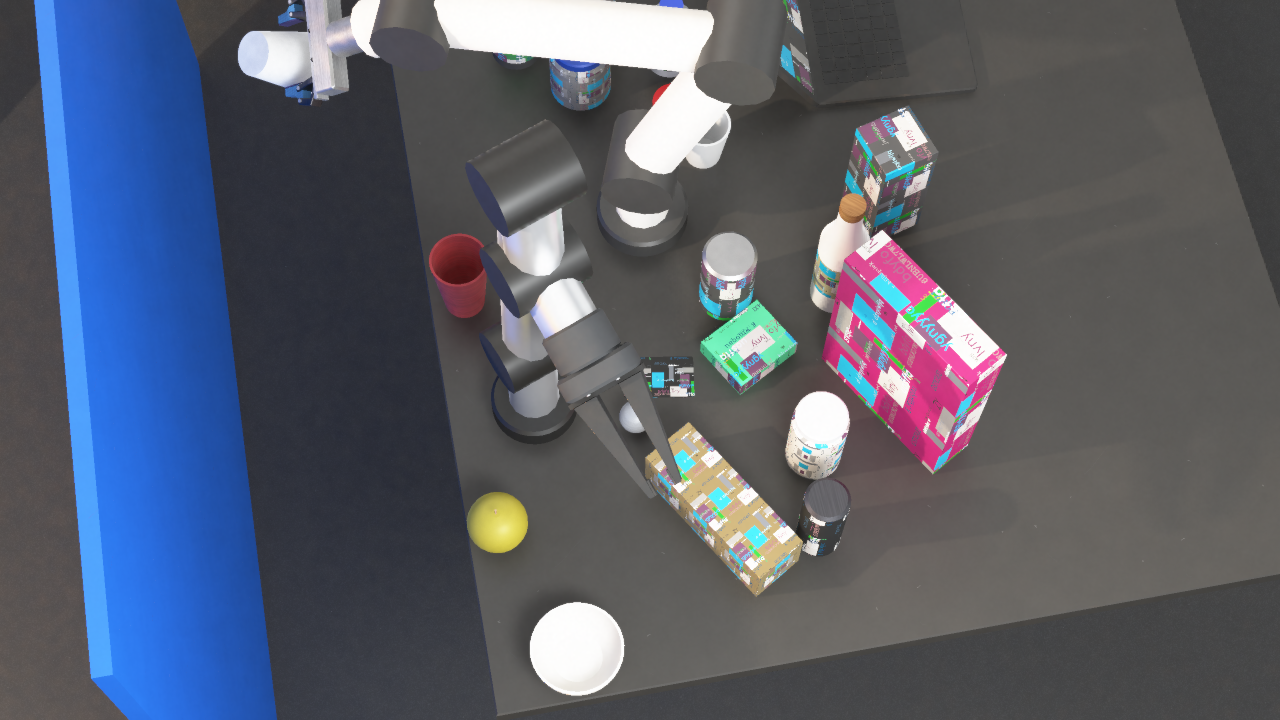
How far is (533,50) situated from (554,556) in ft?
1.97

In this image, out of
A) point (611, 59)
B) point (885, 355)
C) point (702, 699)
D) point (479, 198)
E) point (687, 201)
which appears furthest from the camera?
point (702, 699)

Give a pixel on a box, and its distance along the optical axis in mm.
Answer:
(725, 511), 2370 mm

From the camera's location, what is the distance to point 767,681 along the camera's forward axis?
3.11 metres

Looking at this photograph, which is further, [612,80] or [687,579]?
[612,80]

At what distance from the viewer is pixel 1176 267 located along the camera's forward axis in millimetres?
2582

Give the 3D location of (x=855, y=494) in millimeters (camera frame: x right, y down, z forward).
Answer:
(258, 161, 2457)

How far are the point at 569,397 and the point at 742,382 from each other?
47.0 cm

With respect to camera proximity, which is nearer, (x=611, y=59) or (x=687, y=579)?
(x=611, y=59)

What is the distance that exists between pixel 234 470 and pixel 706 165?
3.036 feet

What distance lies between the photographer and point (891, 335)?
230.1cm

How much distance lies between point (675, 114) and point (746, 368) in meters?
0.35

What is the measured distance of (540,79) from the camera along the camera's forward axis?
2681 mm

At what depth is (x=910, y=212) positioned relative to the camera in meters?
2.56

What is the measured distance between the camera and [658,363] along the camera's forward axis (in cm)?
252.1

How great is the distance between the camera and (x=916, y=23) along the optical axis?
2707 millimetres

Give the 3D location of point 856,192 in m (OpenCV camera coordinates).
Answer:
(0.268, -0.207, 2.544)

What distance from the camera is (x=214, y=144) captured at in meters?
3.47
